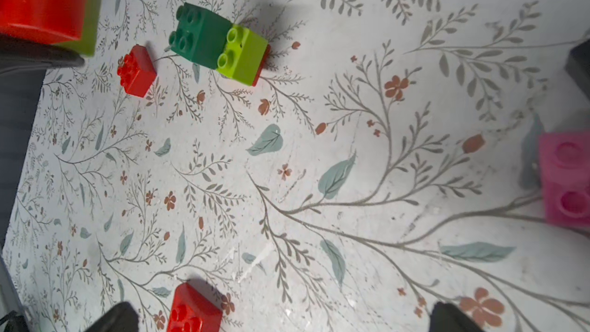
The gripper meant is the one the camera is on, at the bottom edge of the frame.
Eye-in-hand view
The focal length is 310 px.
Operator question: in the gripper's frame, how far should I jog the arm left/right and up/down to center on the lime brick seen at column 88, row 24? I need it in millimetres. Left 87mm, up 70mm
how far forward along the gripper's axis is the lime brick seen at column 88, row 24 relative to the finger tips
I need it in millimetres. Approximately 78mm
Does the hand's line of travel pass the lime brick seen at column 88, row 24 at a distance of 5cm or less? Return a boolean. False
